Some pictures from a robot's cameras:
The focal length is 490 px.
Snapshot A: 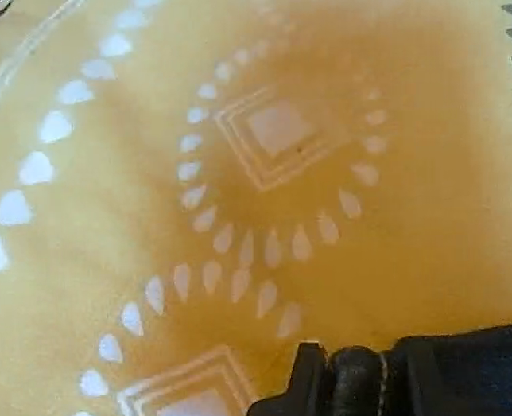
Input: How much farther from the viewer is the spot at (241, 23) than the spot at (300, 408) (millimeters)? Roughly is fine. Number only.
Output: 163
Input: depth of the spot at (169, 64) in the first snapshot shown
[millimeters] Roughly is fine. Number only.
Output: 246
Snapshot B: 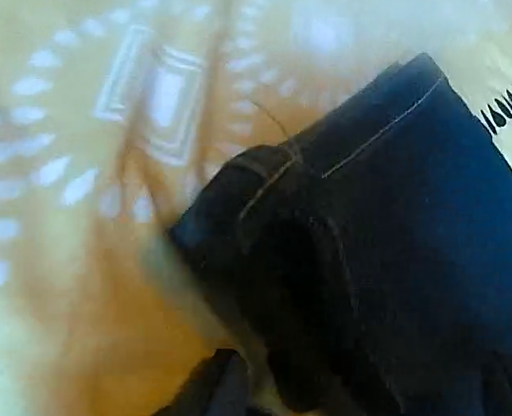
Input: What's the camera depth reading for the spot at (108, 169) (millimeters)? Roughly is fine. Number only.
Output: 120
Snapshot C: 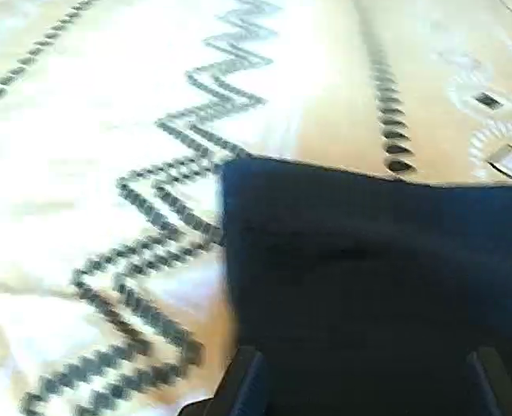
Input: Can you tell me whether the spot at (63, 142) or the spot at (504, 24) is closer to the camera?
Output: spot at (63, 142)
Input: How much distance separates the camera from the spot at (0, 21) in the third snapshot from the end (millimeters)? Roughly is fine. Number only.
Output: 334
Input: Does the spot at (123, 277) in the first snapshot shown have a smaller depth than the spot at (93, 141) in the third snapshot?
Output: yes
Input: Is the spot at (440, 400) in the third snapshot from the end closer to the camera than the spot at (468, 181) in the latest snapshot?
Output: yes
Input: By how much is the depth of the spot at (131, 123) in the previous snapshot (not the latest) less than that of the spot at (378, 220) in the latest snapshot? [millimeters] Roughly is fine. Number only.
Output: 90
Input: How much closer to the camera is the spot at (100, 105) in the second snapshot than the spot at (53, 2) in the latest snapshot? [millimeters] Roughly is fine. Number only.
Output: 407
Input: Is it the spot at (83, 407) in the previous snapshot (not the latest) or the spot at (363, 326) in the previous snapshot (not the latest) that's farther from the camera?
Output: spot at (363, 326) in the previous snapshot (not the latest)
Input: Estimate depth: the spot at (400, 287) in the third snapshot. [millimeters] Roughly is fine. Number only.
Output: 188
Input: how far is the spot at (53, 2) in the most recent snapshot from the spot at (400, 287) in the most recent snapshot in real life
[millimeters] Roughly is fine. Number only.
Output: 552
